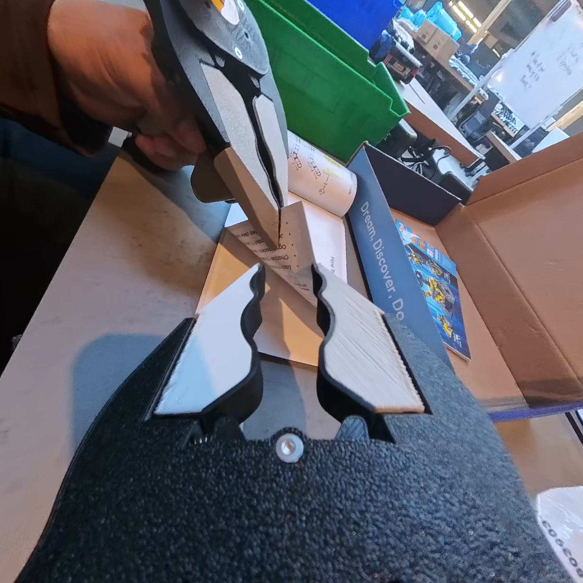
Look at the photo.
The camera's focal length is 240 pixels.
depth reading for point (196, 168): 6.5 inches.
point (143, 262) depth from viewpoint: 6.7 inches.
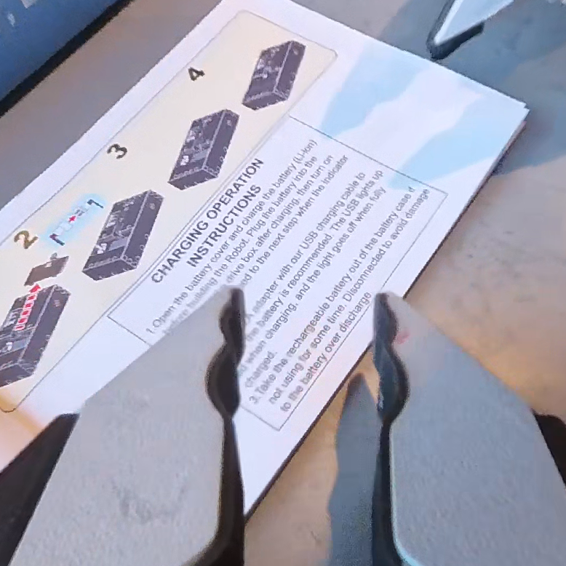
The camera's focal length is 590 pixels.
depth reading for point (372, 209): 8.0 inches.
point (480, 497) depth from viewpoint: 2.9 inches.
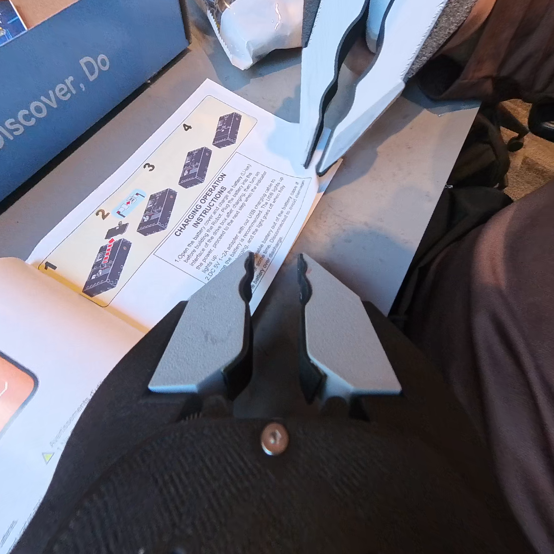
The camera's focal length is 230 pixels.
depth reading for point (209, 162): 6.9 inches.
point (500, 0) depth from viewpoint: 7.0 inches.
